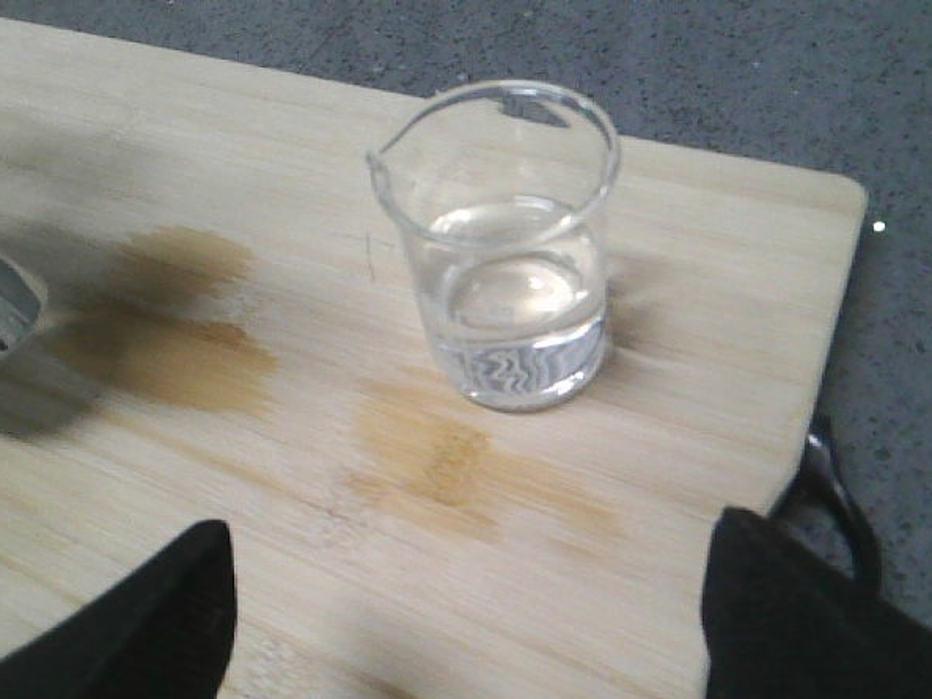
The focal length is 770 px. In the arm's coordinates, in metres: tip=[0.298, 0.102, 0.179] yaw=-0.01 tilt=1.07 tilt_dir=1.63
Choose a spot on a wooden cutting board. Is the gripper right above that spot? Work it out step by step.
Wooden cutting board: at (470, 580)
Spot straight below the gripper: (514, 667)
Error right in the picture ~ -0.008 m
Error up in the picture ~ 0.019 m
Picture right, in the arm's axes = (cos(yaw), sin(yaw)) = (cos(-0.01), sin(-0.01)) = (1.000, -0.010)
Picture up, in the arm's axes = (-sin(yaw), cos(yaw)) = (0.010, 1.000)
Move = error right * picture right + error up * picture up = -0.008 * (1.000, -0.010) + 0.019 * (0.010, 1.000) = (-0.008, 0.019) m
Goal = tip + move = (0.298, 0.102) + (-0.008, 0.019) = (0.290, 0.121) m
Distance to move = sqrt((-0.008)**2 + 0.019**2) = 0.021 m
Lined up (within 0.02 m)? 0.021 >= 0.02, so no
